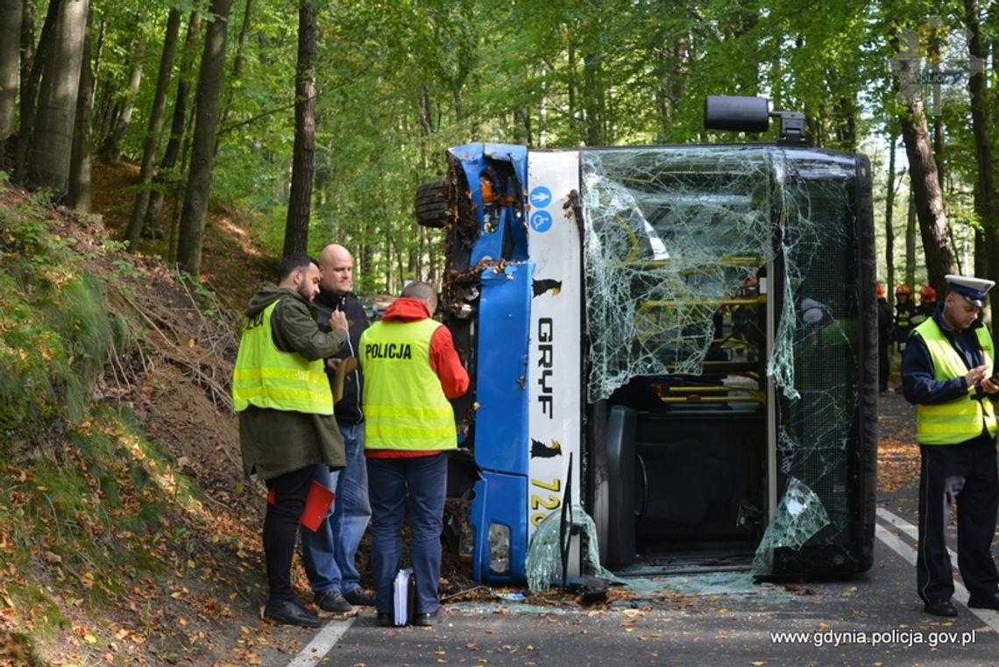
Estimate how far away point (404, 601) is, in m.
7.07
